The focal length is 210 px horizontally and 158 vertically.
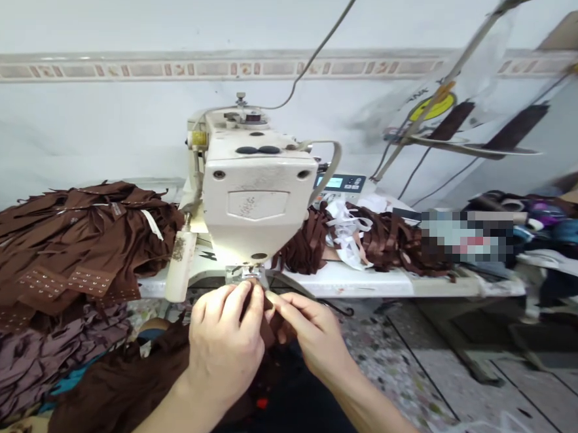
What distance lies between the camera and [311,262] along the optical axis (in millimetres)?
511

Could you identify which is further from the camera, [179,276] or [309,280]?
[309,280]

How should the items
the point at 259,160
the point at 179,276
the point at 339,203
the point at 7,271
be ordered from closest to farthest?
the point at 259,160 → the point at 179,276 → the point at 7,271 → the point at 339,203

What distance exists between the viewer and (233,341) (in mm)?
217

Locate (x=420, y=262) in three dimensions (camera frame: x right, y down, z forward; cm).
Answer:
(29.2, 14.5, 61.5)

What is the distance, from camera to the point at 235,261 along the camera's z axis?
238mm

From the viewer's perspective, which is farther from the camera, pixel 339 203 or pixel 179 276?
pixel 339 203

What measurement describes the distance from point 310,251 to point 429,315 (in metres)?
1.187

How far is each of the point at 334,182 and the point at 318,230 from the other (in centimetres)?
26.6

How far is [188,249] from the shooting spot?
0.625ft

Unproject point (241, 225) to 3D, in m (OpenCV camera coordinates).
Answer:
(-0.042, 0.011, 0.181)

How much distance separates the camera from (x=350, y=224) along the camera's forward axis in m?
0.636

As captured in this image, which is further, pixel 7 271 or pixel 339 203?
pixel 339 203

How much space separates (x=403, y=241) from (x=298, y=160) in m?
0.558

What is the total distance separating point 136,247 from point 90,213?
0.171 m

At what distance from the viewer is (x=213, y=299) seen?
256 millimetres

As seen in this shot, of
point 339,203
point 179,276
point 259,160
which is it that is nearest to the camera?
point 259,160

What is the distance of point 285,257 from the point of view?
20.55 inches

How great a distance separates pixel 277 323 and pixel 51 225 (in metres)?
0.503

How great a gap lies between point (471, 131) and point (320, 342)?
783mm

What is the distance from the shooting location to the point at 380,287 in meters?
0.536

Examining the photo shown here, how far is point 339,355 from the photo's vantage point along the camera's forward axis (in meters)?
0.268

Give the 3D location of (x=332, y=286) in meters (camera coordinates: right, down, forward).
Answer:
(0.086, 0.203, 0.507)
